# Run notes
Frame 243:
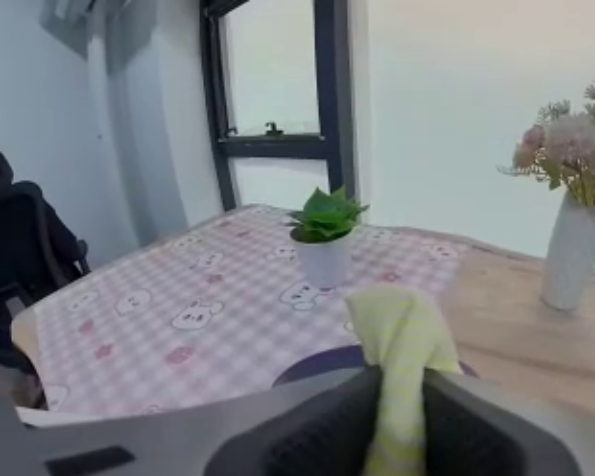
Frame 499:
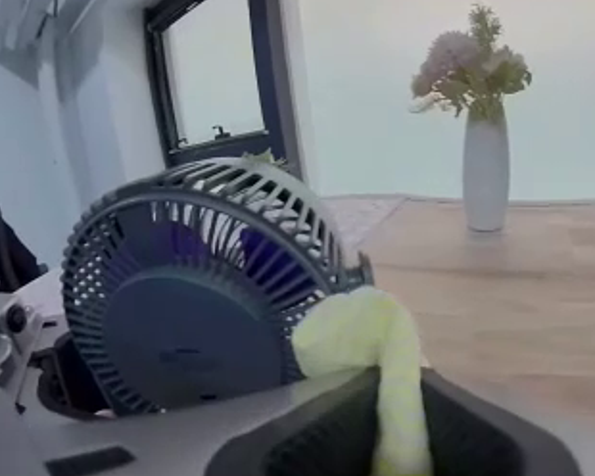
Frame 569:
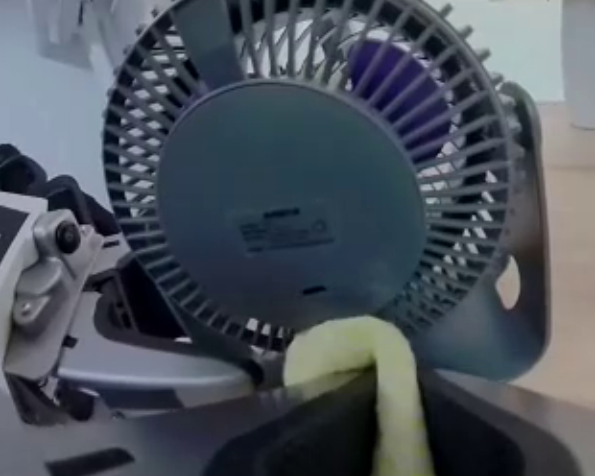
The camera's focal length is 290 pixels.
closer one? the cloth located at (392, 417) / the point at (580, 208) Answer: The nearer one is the cloth located at (392, 417).
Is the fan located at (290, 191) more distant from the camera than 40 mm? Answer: yes
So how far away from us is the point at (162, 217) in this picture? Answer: Looks like 103 mm.
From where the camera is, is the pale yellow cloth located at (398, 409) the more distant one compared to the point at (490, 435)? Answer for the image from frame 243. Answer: yes
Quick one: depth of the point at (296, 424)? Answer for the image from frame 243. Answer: About 71 mm from the camera.
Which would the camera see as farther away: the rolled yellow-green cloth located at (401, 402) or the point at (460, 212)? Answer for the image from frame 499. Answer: Looks like the point at (460, 212).
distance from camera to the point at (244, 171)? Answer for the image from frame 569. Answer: 86 mm, roughly.
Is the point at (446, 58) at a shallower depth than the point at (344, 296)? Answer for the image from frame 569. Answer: yes
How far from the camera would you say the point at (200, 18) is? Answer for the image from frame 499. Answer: Roughly 1320 mm.
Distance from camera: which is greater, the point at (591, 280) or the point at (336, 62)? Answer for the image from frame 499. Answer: The point at (336, 62), I'd say.
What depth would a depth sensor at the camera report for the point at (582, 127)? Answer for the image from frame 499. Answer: Roughly 558 mm.
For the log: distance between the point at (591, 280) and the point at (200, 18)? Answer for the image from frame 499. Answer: My estimate is 1817 mm.
